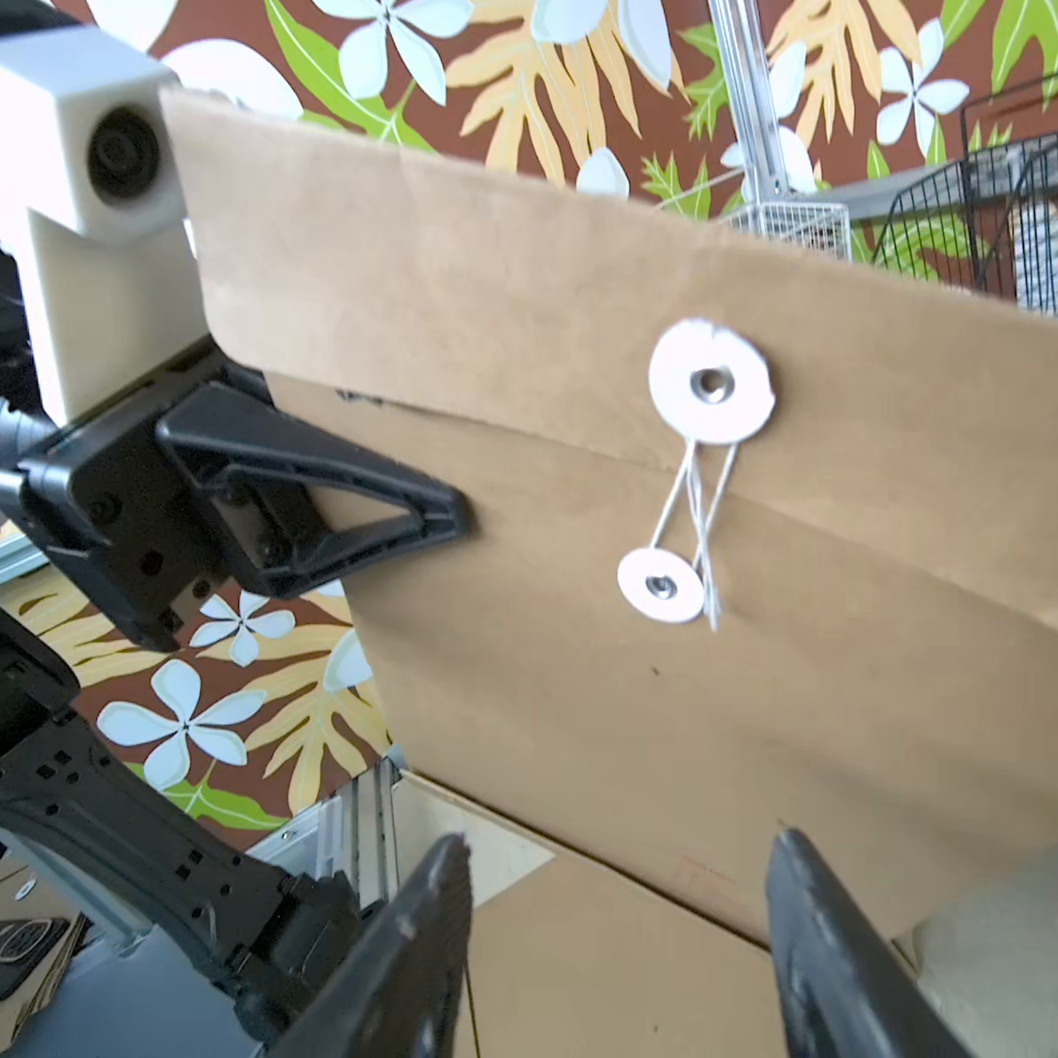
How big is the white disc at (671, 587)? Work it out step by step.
Real span ≈ 2.4 cm
Endpoints: (617, 574), (704, 596)
Span in the image = √((704 − 617)² + (596 − 574)²) = 90 px
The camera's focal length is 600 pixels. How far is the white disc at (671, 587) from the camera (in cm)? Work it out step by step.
Distance from the camera = focal length × real span / span in the image = 600 × 2.4 / 90 = 16.0 cm
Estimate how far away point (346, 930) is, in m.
0.464
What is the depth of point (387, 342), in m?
0.131
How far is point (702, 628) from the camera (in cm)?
16.4
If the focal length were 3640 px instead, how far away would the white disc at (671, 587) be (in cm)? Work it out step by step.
Distance from the camera = focal length × real span / span in the image = 3640 × 2.4 / 90 = 97.1 cm
